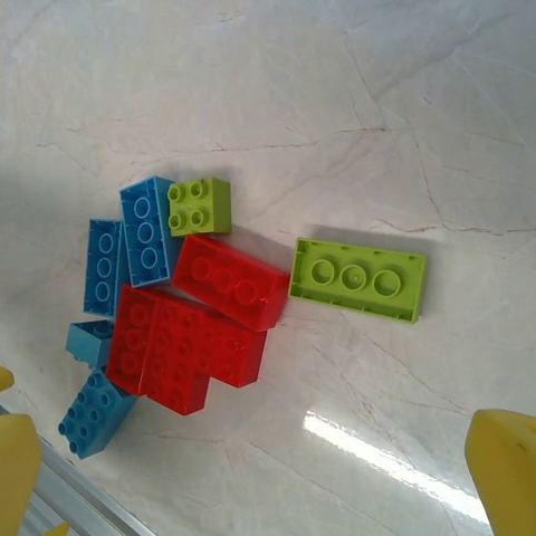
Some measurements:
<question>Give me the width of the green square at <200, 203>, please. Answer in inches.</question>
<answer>Somewhere near 1.4 inches.</answer>
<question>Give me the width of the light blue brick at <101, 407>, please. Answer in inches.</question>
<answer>Somewhere near 1.3 inches.</answer>
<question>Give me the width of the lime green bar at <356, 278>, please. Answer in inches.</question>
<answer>Somewhere near 1.2 inches.</answer>
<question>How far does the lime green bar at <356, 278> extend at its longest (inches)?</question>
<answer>Roughly 2.5 inches at its longest.</answer>
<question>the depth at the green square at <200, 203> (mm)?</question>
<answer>Approximately 252 millimetres.</answer>
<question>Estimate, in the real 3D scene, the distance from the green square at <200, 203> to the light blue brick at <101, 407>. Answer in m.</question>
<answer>approx 0.153 metres</answer>
